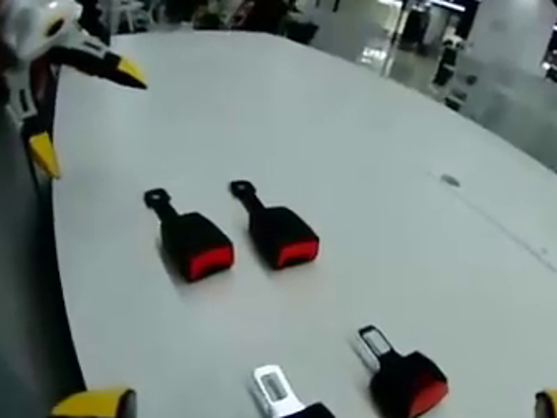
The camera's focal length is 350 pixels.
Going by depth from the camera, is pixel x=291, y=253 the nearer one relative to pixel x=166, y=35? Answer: yes
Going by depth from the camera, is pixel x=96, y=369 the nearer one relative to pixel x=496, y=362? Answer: yes
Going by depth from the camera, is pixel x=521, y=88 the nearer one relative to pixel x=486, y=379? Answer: no
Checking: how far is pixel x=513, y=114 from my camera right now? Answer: 148.8 cm
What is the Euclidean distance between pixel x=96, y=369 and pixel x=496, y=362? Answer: 35.3 cm
